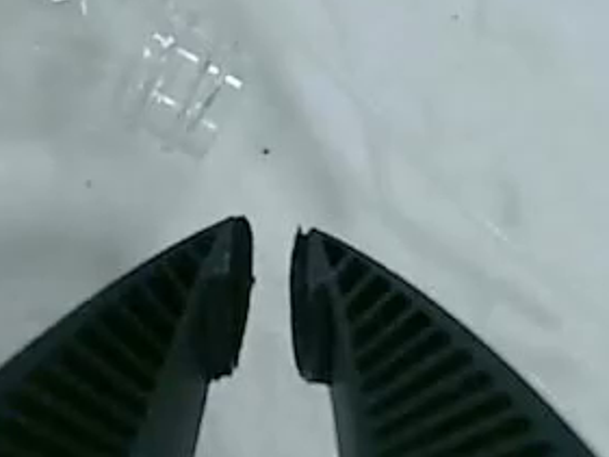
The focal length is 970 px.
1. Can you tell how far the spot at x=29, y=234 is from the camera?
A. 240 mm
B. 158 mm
B.
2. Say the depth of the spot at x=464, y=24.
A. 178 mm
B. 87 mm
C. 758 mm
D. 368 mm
A.
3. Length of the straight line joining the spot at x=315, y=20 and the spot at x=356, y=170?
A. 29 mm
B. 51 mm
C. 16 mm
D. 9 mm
A.
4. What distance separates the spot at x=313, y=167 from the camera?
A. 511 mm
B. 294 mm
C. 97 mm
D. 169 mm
D.
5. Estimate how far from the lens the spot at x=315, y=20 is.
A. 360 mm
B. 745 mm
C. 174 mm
C.
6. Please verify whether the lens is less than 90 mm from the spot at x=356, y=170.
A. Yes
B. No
B.
